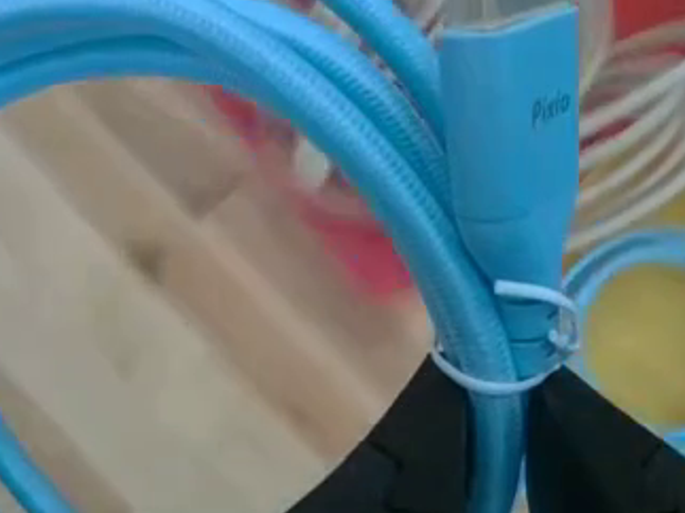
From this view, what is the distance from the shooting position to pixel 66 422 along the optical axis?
39.0 centimetres

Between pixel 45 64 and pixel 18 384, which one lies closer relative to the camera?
pixel 45 64

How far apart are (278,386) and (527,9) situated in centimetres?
33.1

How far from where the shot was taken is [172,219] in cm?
41.4

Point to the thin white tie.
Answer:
(486, 386)

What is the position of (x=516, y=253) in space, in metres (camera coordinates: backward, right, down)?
(-0.084, 0.022, 0.000)

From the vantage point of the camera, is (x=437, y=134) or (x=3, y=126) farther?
(x=3, y=126)

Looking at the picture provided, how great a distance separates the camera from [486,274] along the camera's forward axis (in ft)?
0.286

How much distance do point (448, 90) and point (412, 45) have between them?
0.060 feet

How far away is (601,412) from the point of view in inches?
3.08

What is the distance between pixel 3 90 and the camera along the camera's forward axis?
0.108 metres

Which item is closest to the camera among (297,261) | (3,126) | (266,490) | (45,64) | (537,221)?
(537,221)

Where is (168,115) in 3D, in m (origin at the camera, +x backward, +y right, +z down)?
(-0.430, -0.102, -0.085)

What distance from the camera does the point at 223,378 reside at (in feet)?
1.280

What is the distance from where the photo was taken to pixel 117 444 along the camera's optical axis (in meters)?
0.385

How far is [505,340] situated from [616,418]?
1.8 cm

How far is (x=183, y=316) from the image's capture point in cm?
40.0

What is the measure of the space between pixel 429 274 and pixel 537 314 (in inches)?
0.61

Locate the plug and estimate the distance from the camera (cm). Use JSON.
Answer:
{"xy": [505, 62], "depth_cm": 7.4}
